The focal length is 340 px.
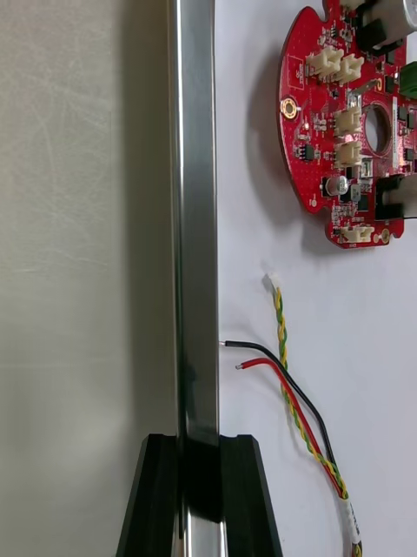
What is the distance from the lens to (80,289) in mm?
109

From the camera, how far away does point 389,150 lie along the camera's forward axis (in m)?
0.155

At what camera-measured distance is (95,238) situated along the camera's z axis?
110 mm

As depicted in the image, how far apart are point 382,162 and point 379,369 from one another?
0.328 ft

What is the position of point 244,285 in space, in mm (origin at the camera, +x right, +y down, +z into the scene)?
(17, 3, 135)

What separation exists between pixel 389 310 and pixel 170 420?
0.394ft

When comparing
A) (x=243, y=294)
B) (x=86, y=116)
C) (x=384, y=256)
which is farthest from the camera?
(x=384, y=256)

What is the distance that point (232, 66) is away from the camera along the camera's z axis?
0.406 ft

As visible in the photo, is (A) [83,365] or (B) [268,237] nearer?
(A) [83,365]

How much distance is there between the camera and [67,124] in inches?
4.05

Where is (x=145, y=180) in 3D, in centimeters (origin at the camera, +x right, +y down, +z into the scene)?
(-1.9, -3.3, 11.4)

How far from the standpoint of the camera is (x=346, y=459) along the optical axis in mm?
167

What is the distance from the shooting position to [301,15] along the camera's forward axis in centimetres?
12.7

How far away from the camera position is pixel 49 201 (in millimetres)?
103

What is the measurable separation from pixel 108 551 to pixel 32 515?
30 millimetres

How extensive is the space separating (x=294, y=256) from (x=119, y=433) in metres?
0.096

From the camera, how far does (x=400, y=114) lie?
15.6 cm

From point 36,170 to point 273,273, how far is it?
0.092 metres

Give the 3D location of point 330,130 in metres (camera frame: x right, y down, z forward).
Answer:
(0.053, -0.060, 0.139)

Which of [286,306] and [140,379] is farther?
[286,306]

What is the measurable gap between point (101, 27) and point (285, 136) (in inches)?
2.82

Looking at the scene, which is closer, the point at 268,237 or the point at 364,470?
the point at 268,237

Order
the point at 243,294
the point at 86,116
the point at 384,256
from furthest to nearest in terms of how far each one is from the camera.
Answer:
the point at 384,256
the point at 243,294
the point at 86,116
